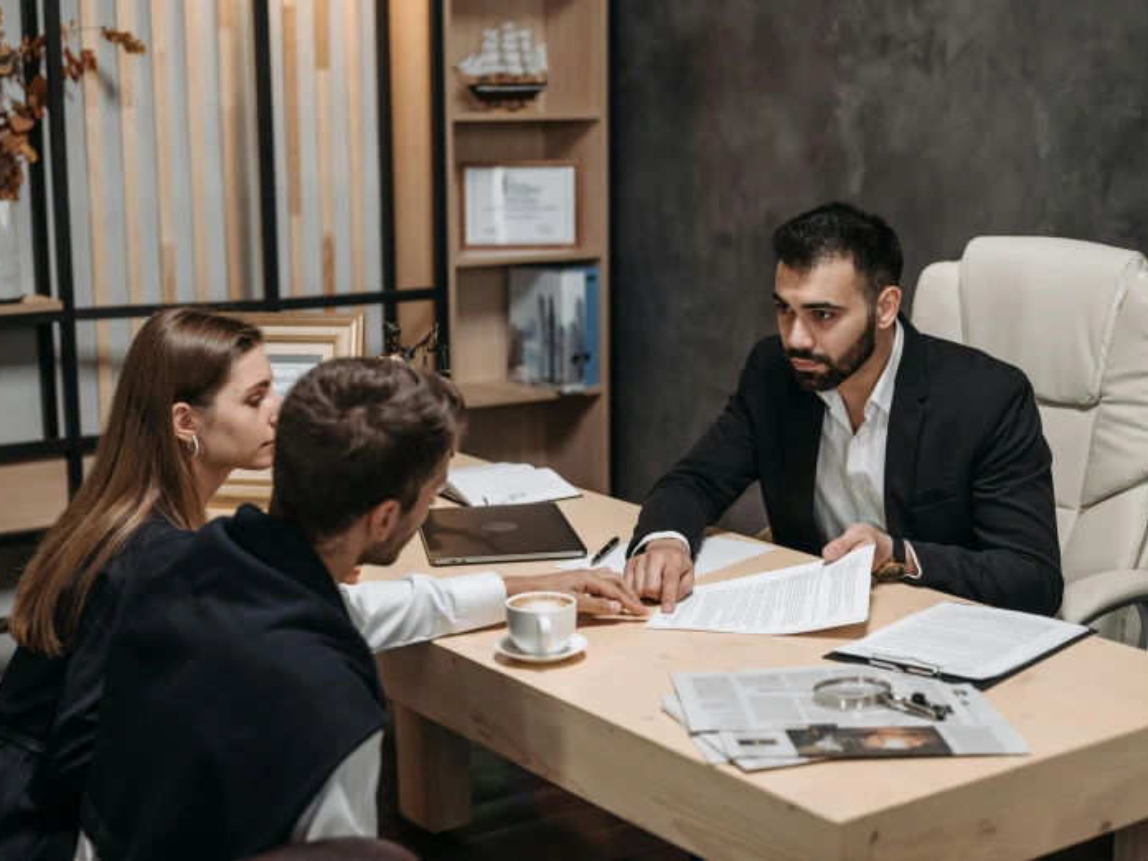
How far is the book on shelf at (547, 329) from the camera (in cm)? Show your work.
Endpoints: (563, 267), (563, 391)
True span ≈ 36.7 cm
Apparent span = 391 − 267 = 124 px
Focal length ≈ 1490 px
Depth = focal length × true span ÷ apparent span = 1490 × 36.7 ÷ 124 = 441.0 cm
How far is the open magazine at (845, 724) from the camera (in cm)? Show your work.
Endpoints: (681, 724), (994, 708)
True span ≈ 33.0 cm
Apparent span = √((994 − 681)² + (724 − 708)²) = 313 px
Depth = focal length × true span ÷ apparent span = 1490 × 33.0 ÷ 313 = 157.1 cm
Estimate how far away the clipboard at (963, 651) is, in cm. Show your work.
Endpoints: (832, 656), (1093, 630)
True span ≈ 30.8 cm
Apparent span = √((1093 − 832)² + (656 − 630)²) = 262 px
Depth = focal length × true span ÷ apparent span = 1490 × 30.8 ÷ 262 = 175.2 cm
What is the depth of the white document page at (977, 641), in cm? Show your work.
Endpoints: (833, 652), (1092, 630)
True span ≈ 32.2 cm
Apparent span = √((1092 − 833)² + (652 − 630)²) = 260 px
Depth = focal length × true span ÷ apparent span = 1490 × 32.2 ÷ 260 = 184.5 cm
